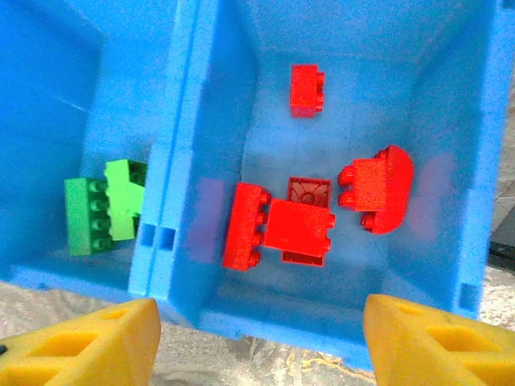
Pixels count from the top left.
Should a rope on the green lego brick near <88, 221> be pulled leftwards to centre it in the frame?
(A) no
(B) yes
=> (A)
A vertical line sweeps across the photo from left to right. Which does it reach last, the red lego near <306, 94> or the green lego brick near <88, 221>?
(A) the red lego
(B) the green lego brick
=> (A)
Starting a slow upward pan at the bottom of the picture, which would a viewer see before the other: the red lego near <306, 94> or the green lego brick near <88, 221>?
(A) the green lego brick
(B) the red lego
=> (A)
